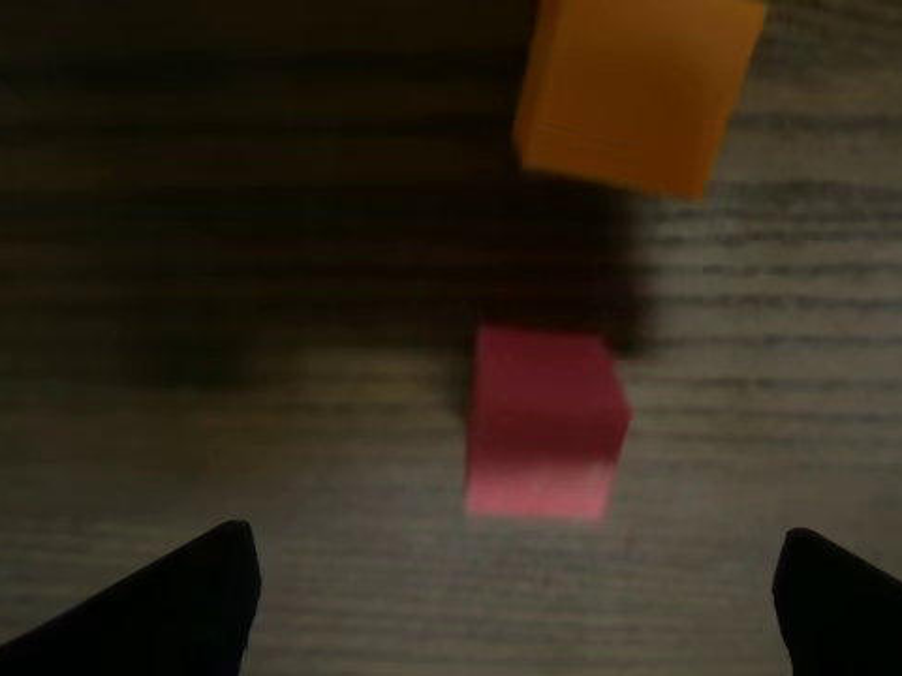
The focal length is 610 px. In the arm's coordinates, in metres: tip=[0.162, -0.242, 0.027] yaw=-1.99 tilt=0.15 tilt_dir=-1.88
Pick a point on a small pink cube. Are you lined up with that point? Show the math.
Small pink cube: pixel (547, 423)
Spot straight below the gripper: (504, 516)
Error right in the picture ≈ 0.007 m
Error up in the picture ≈ 0.018 m
Picture right, in the arm's axes = (cos(yaw), sin(yaw)) = (cos(-1.99), sin(-1.99)) = (-0.407, -0.913)
Picture up, in the arm's axes = (-sin(yaw), cos(yaw)) = (0.913, -0.407)
Move = error right × picture right + error up × picture up = 0.007 × (-0.407, -0.913) + 0.018 × (0.913, -0.407) = (0.014, -0.014) m
Goal = tip + move = (0.162, -0.242) + (0.014, -0.014) = (0.176, -0.256) m
Length of the move = √(0.014² + (-0.014)²) = 0.01980 m
Lined up (within 0.02 m)? 0.01980 < 0.02, so yes
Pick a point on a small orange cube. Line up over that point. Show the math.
Small orange cube: pixel (636, 85)
Spot straight below the gripper: (504, 516)
Error right in the picture ≈ 0.018 m
Error up in the picture ≈ 0.069 m
Picture right, in the arm's axes = (cos(yaw), sin(yaw)) = (cos(-1.99), sin(-1.99)) = (-0.407, -0.913)
Picture up, in the arm's axes = (-sin(yaw), cos(yaw)) = (0.913, -0.407)
Move = error right × picture right + error up × picture up = 0.018 × (-0.407, -0.913) + 0.069 × (0.913, -0.407) = (0.056, -0.045) m
Goal = tip + move = (0.162, -0.242) + (0.056, -0.045) = (0.218, -0.287) m
Length of the move = √(0.056² + (-0.045)²) = 0.072 m
Lined up before the move (within 0.02 m)? 0.072 ≥ 0.02, so no
